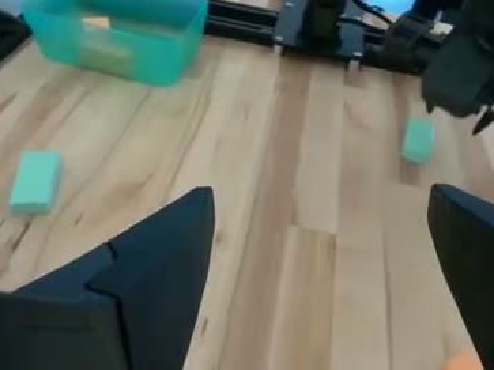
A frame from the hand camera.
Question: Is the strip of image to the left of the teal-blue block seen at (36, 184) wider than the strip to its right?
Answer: no

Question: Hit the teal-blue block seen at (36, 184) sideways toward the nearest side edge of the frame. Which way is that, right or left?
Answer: left

